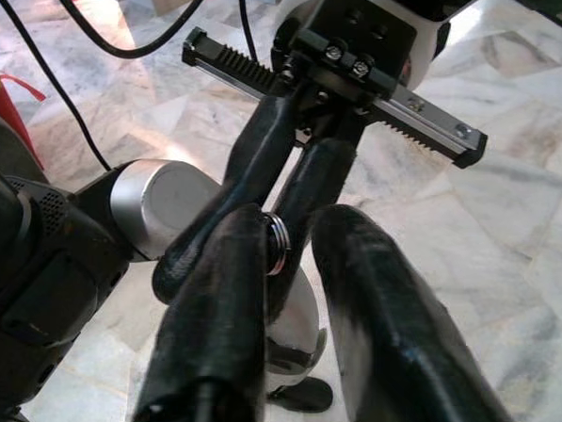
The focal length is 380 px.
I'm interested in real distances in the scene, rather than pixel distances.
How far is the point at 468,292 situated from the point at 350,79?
2.967ft

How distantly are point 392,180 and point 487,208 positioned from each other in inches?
10.42

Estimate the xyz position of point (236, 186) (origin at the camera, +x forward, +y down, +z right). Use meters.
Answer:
(0.115, -0.007, -0.013)

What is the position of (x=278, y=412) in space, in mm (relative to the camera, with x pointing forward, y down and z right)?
(779, 416, -6)

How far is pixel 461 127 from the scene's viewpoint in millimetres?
139

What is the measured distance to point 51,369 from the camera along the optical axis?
0.787ft

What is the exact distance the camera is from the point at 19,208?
21.4 centimetres

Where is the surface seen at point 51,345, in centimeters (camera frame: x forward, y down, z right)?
(23.0, 8.2, -14.0)

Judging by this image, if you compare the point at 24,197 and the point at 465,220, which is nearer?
the point at 24,197

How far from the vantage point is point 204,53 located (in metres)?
0.158

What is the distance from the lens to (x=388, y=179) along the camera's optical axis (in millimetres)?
1120

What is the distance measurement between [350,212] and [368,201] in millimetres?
1022

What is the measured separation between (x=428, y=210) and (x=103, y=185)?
91.1cm

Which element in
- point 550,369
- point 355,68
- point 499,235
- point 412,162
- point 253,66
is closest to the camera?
point 355,68

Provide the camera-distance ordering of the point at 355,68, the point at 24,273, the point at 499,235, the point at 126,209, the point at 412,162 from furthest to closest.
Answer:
the point at 412,162 → the point at 499,235 → the point at 126,209 → the point at 24,273 → the point at 355,68

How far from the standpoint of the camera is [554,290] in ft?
2.844

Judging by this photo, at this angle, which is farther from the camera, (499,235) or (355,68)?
(499,235)

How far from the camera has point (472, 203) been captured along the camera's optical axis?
1021mm

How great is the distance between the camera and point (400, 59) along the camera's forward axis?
0.128 meters

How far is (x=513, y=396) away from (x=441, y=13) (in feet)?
2.901

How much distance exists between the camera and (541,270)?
894mm

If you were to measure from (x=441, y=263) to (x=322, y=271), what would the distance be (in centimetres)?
94.5

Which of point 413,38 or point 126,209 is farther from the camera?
point 126,209
